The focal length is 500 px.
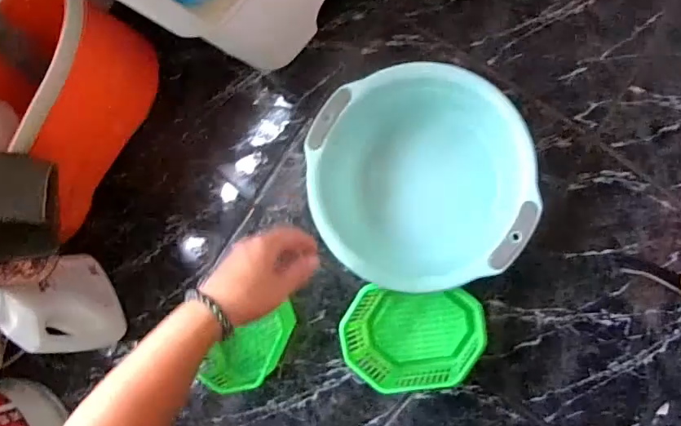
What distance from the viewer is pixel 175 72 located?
2.569ft

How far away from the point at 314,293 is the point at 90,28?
508mm

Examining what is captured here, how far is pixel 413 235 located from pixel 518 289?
0.544 ft

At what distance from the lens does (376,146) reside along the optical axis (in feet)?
1.868

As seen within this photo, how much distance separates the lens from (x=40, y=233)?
2.104 feet

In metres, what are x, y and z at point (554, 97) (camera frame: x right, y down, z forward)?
(0.274, -0.149, 0.595)

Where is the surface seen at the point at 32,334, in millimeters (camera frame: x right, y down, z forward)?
(-443, 172, 607)

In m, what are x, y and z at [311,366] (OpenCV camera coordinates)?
(-0.043, 0.216, 0.687)

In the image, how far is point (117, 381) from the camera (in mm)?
345

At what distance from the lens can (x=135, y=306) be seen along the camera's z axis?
2.611 ft

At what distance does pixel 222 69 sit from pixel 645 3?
2.128ft

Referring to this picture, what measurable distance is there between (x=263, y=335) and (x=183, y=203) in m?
0.248

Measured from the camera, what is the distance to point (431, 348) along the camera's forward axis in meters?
0.620

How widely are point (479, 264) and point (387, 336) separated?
6.83 inches

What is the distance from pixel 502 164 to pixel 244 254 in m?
0.287

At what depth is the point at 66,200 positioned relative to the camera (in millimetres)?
728

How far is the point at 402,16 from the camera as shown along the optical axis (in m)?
0.674

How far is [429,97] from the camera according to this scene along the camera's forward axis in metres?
0.553
